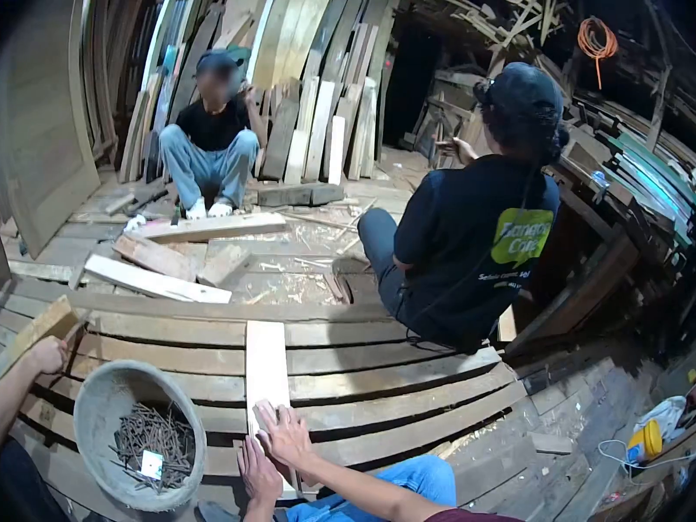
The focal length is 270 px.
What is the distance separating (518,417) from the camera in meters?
0.801

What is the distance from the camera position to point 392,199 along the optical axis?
5.704ft

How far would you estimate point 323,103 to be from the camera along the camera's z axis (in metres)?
1.606

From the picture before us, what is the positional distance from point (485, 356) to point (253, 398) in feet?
2.620

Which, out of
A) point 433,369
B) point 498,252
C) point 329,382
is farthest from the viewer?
point 433,369

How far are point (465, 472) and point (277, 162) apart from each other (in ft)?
6.035

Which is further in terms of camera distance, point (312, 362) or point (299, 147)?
point (299, 147)

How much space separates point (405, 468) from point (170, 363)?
60.8cm

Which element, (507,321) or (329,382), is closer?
(329,382)

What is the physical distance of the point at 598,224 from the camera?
0.622 m

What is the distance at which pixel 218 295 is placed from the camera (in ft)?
2.687

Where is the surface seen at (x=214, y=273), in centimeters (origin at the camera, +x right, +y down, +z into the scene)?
(-49.5, 4.8, 90.7)

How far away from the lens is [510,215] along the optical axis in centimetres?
49.4

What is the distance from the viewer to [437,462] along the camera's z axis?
0.391m

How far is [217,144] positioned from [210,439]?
1450mm

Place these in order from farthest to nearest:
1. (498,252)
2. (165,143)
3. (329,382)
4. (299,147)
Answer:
1. (299,147)
2. (165,143)
3. (329,382)
4. (498,252)

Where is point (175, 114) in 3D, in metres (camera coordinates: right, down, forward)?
(-1.125, -0.935, 1.264)

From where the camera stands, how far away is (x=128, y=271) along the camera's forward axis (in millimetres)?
780

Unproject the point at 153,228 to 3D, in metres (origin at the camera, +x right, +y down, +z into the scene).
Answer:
(-0.897, -0.147, 0.984)

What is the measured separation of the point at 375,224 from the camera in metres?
0.948

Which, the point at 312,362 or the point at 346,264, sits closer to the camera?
the point at 312,362

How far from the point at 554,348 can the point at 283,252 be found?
4.744 feet

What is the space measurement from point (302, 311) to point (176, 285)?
0.474 m
